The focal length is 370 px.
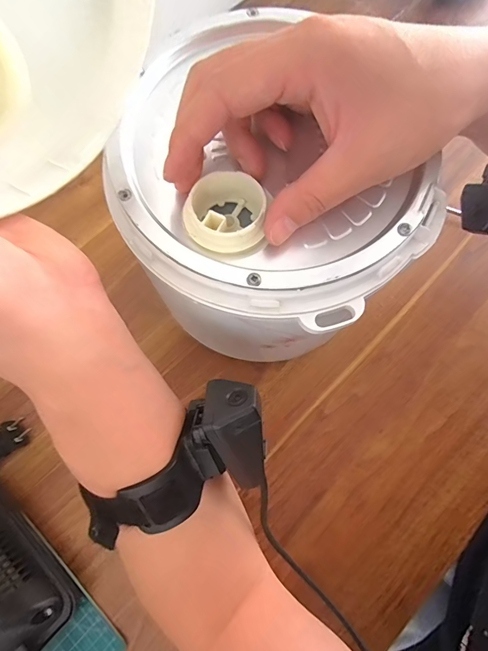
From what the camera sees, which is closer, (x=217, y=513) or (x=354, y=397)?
(x=217, y=513)

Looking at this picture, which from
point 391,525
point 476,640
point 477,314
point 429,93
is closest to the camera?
point 429,93

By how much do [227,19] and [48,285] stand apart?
0.211 metres

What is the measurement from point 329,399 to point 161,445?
0.711 feet

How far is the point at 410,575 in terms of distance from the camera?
0.328 meters

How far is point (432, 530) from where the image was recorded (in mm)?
338

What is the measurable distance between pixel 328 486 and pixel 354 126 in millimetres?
297

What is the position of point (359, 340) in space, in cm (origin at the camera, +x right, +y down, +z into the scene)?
(11.9, 1.5, 38.3)

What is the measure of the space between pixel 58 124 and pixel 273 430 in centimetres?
29.1

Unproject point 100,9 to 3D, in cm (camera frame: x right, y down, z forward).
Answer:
(-6.6, -14.5, 17.1)

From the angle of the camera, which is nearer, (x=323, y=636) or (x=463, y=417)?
(x=323, y=636)

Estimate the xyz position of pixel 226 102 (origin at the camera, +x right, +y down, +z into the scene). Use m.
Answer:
(-0.008, -0.097, 0.162)

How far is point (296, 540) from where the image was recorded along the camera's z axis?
33.0cm

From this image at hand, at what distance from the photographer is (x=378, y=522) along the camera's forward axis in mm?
336

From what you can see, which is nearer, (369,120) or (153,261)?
(369,120)

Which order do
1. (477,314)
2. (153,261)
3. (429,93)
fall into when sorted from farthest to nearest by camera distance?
(477,314), (153,261), (429,93)

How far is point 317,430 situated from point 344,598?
0.454ft

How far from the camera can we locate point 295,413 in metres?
0.364

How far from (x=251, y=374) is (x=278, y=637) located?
20.6 cm

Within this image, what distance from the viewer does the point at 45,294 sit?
0.446 feet

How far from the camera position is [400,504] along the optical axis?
342 millimetres

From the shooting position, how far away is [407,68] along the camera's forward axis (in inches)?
6.12

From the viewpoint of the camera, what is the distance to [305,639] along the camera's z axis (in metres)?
0.228
